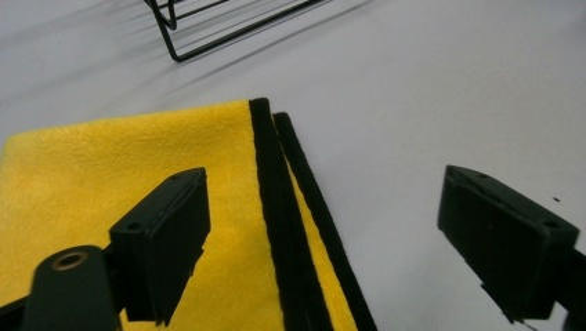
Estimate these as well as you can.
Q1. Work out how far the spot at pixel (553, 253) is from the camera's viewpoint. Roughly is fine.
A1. 0.06 metres

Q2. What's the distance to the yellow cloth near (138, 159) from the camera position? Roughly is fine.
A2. 0.17 metres

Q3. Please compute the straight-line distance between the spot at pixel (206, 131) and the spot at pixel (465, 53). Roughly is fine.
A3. 0.22 metres

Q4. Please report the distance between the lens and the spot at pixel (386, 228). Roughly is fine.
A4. 0.17 metres

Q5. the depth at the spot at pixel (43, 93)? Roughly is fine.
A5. 0.20 metres

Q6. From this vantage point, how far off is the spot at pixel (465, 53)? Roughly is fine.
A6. 0.25 metres

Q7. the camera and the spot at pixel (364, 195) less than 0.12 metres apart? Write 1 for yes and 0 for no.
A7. 0

